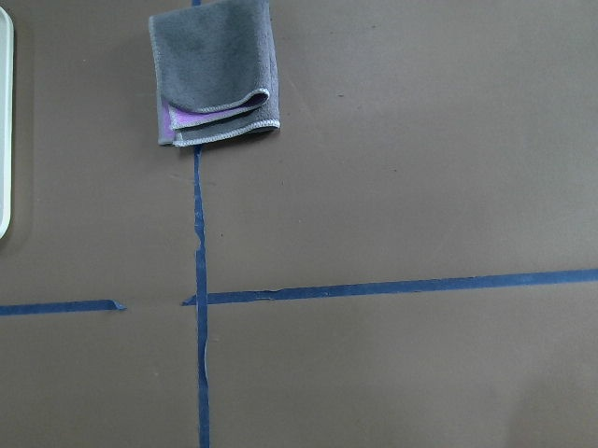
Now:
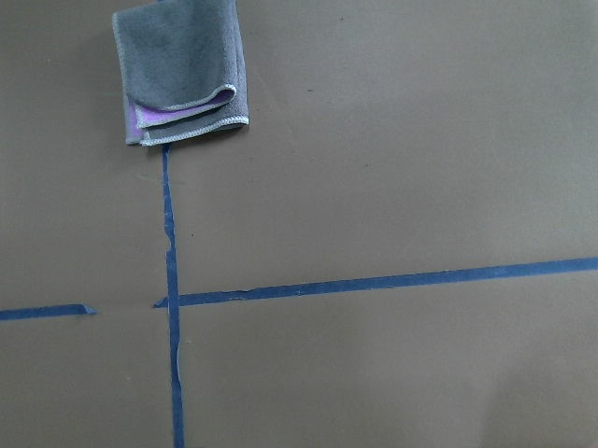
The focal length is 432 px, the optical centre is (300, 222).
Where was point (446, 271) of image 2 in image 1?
[473, 276]
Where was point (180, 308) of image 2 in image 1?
[209, 306]
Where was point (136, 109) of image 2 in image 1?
[170, 111]
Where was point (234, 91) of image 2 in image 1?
[267, 95]
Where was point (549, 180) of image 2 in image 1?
[578, 189]
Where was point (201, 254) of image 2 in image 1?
[230, 254]
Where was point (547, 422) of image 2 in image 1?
[571, 429]
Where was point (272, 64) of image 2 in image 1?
[303, 70]
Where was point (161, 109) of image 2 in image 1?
[194, 111]
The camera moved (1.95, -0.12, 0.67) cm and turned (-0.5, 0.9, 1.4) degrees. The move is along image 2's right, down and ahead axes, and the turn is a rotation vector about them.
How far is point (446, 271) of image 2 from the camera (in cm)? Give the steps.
Same point in image 1: (473, 276)
Lens distortion: small
Without the rotation = (473, 276) rotated by (0.5, -0.9, -1.4) degrees = (466, 268)
Parallax in x = 466 - 446 = 20 px
Pixels from centre = 466 - 300 = 166 px
Depth = (focal length · move right - pixels from centre · move ahead) / parallax = (432 · 1.95 - 166 · 0.67) / 20 = (842.4 - 111.22) / 20 = 731.18 / 20 = 36.6 cm
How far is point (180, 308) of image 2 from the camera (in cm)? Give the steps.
Same point in image 1: (209, 306)
Lens distortion: small
Without the rotation = (209, 306) rotated by (0.5, -0.9, -1.4) degrees = (204, 305)
Parallax in x = 204 - 180 = 24 px
Pixels from centre = 204 - 300 = -96 px
Depth = (focal length · move right - pixels from centre · move ahead) / parallax = (432 · 1.95 - (-96) · 0.67) / 24 = (842.4 - (-64.32)) / 24 = 906.72 / 24 = 37.8 cm
